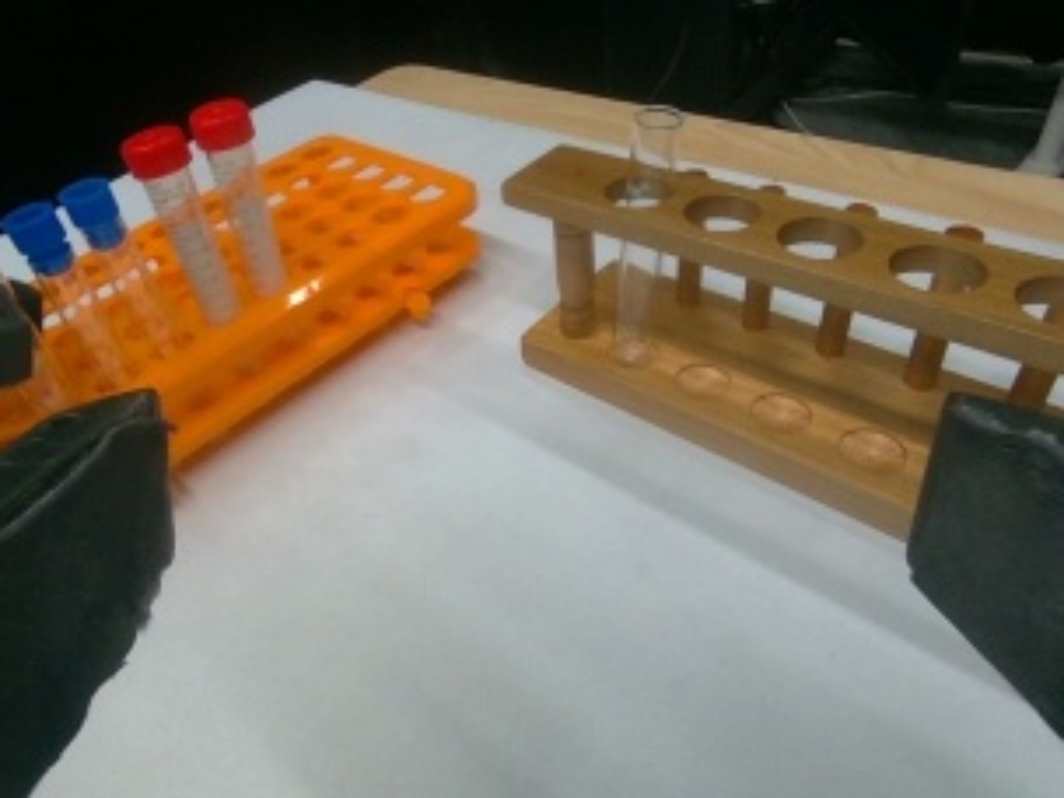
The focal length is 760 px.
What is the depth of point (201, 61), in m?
1.203
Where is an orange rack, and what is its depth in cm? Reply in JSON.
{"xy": [372, 211], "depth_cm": 34.5}
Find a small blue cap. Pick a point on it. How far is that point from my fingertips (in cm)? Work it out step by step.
Where the fingertips would meet: pixel (520, 421), depth: about 11.2 cm
Small blue cap: pixel (33, 225), depth: about 23.3 cm
Forward = object depth - fingertip depth = 23.3 - 11.2 = 12.1 cm
Right of the fingertips: about -14.1 cm
Down from the fingertips: about -5.3 cm
Straight-line distance = sqrt(forward^2 + right^2 + down^2) = sqrt(12.1^2 + (-14.1)^2 + (-5.3)^2) = 19.3 cm
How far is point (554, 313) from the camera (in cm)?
32.2
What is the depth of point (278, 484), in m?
0.294
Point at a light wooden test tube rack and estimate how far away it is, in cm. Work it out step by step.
Location: (810, 404)
Edge pixels: (817, 497), (879, 217)
Apparent size = sqrt((879 - 817)^2 + (497 - 217)^2) = 287 px
True size: about 9.0 cm
Depth = focal length * true size / apparent size = 760 * 9.0 / 287 = 23.8 cm
